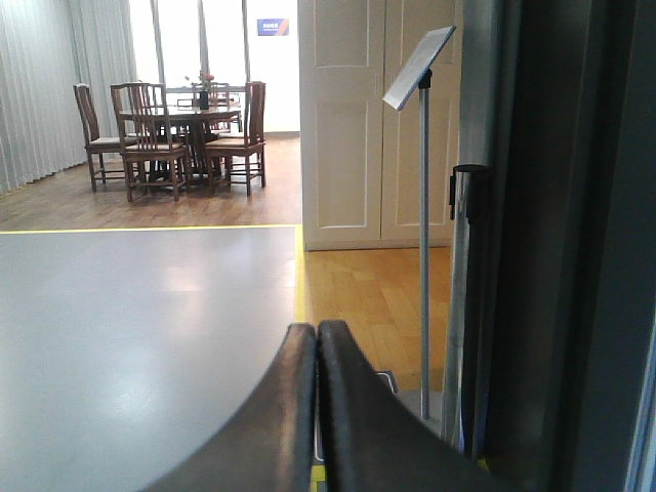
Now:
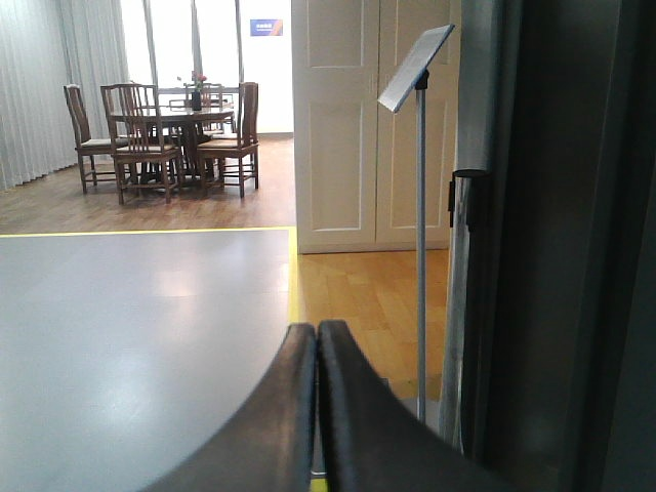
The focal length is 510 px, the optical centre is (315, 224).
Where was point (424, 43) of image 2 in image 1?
[427, 43]
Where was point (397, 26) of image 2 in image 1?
[402, 26]
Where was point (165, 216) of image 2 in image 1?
[173, 214]
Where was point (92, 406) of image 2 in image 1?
[104, 396]
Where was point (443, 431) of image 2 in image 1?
[445, 419]
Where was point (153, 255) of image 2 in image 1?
[161, 252]
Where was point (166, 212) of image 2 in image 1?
[174, 210]
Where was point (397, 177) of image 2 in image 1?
[402, 175]
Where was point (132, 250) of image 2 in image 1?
[141, 247]
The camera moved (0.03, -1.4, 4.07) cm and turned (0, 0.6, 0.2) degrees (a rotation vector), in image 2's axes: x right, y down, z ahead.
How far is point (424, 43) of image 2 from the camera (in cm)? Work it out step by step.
Same point in image 1: (427, 43)
Lens distortion: small
Corrected for the turn = (427, 43) rotated by (0, -0.6, -0.2) degrees = (421, 43)
Parallax in x = 421 - 424 = -3 px, too small to triangulate
Depth by eye ≈ 119.6 cm
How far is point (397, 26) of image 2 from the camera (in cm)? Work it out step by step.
Same point in image 1: (402, 26)
Lens distortion: small
Corrected for the turn = (402, 26) rotated by (0, -0.6, -0.2) degrees = (396, 26)
Parallax in x = 396 - 397 = -1 px, too small to triangulate
Depth by eye ≈ 259.7 cm
